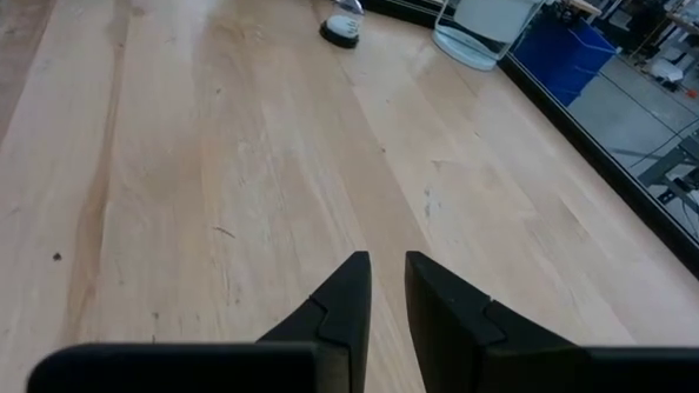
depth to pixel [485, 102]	469 mm.
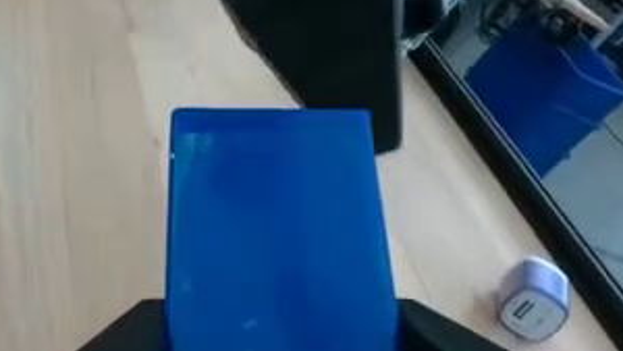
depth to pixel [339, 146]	113 mm.
